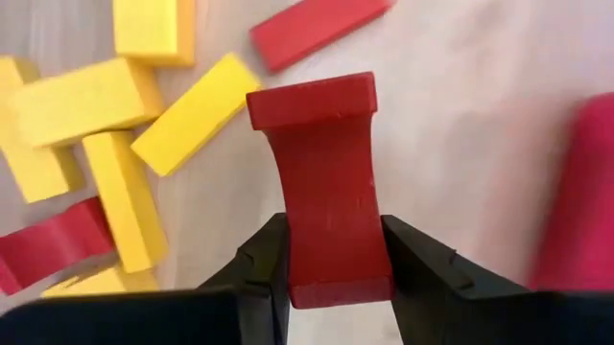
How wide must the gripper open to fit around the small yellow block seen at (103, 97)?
0.029 m.
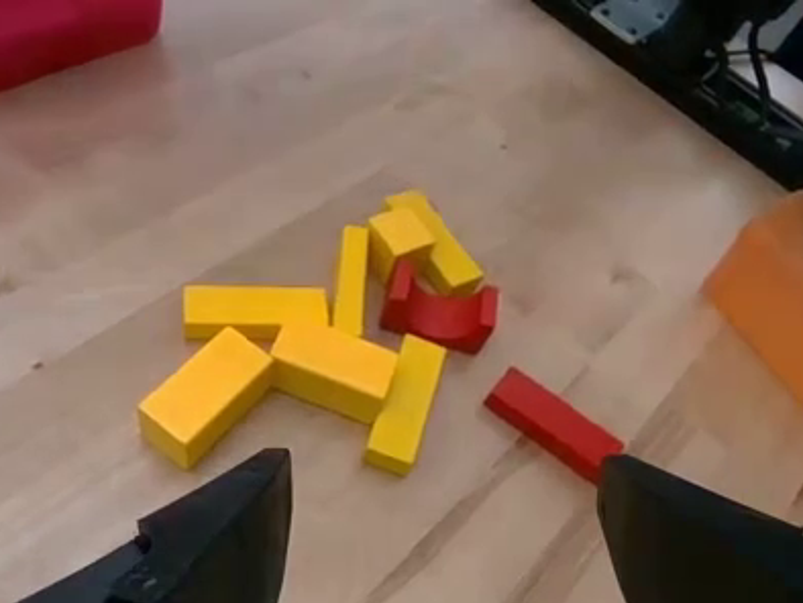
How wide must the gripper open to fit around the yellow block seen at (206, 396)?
0.035 m.
